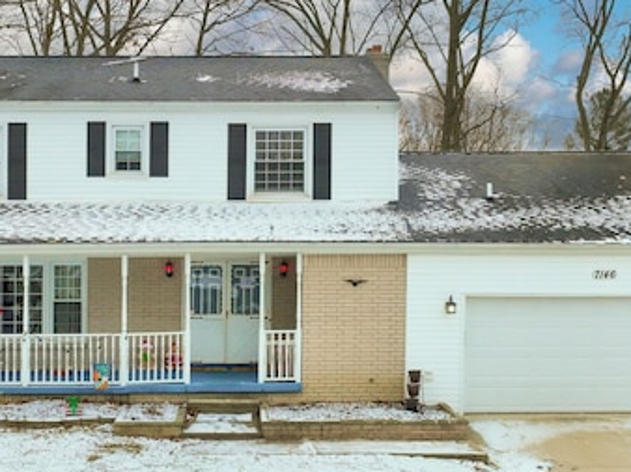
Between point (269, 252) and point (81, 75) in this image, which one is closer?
point (269, 252)

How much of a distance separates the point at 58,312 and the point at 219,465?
5.01 m

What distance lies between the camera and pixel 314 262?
34.7 feet

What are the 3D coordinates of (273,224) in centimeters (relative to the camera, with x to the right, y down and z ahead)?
(-71, -19, 1091)

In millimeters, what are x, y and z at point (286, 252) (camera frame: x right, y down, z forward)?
(-465, 257, 10348)

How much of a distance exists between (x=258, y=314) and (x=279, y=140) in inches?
124

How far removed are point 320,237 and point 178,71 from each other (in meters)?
5.20

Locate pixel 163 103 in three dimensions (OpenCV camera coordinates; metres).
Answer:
(-2.73, -2.37, 11.57)

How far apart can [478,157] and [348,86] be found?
12.5 feet

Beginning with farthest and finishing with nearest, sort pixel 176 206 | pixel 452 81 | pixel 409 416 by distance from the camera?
pixel 452 81
pixel 176 206
pixel 409 416

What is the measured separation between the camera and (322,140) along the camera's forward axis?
11.8 m

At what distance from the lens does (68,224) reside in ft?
35.0

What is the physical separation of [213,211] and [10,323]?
410 cm

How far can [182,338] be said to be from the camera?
11018 mm

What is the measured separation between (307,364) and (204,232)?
2700 millimetres

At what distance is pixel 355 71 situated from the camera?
1331cm

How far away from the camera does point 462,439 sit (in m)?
9.44

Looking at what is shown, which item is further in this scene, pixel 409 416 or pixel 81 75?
pixel 81 75

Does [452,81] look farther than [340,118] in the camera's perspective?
Yes

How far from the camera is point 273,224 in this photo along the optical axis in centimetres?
1091

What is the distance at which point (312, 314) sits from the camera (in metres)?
10.6

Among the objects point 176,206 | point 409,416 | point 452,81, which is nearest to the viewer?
point 409,416

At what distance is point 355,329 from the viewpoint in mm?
10689
